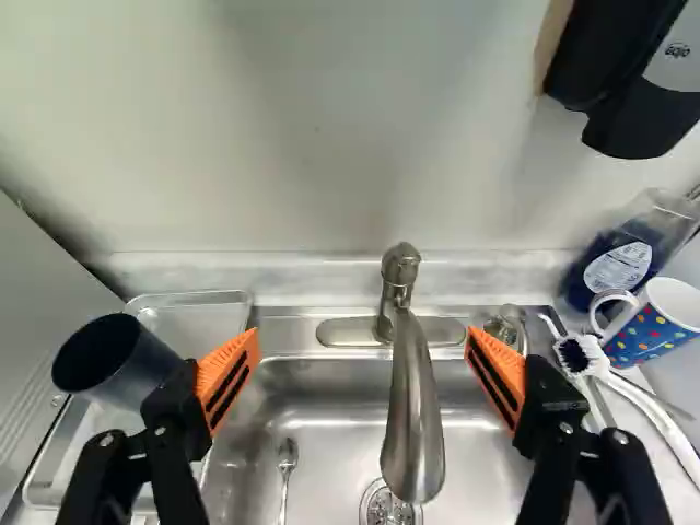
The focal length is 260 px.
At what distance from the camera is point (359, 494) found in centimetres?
49.0

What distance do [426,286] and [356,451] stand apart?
1.193 ft

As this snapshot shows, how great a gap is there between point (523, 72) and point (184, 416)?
398mm

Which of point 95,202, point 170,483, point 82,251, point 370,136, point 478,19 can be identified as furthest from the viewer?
point 82,251

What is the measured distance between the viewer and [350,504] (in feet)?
1.579

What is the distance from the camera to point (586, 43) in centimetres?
22.3

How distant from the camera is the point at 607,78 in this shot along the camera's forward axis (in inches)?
8.32

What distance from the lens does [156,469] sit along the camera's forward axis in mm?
90

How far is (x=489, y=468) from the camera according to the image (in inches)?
19.76

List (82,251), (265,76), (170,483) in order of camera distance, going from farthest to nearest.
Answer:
(82,251)
(265,76)
(170,483)

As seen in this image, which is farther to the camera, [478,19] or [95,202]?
[95,202]

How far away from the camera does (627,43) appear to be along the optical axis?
0.192 metres

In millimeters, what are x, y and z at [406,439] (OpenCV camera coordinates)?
(35, 125, 195)

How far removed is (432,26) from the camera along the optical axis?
9.57 inches

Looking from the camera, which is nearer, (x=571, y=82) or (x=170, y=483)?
(x=170, y=483)

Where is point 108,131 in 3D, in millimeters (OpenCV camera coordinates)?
(-307, -172, 312)

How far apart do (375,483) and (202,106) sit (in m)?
0.662

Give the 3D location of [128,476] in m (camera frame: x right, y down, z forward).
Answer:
(-0.095, 0.084, 0.104)

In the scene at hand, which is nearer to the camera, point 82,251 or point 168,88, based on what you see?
point 168,88

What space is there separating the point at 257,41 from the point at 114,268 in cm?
45.4

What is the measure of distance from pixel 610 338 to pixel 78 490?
580 mm

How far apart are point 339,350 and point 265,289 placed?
0.608ft

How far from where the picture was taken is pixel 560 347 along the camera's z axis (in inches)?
16.55
